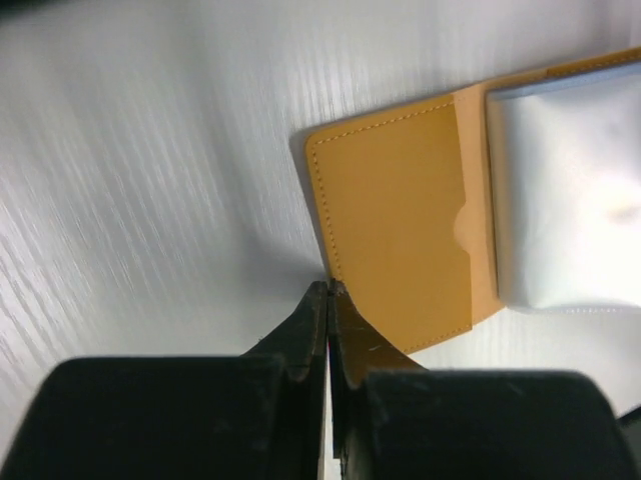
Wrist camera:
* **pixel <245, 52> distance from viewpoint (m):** 0.116
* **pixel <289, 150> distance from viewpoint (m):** 0.130
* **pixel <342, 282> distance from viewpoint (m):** 0.141
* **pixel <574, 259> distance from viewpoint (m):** 0.156
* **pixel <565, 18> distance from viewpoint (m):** 0.151
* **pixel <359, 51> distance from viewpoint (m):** 0.128
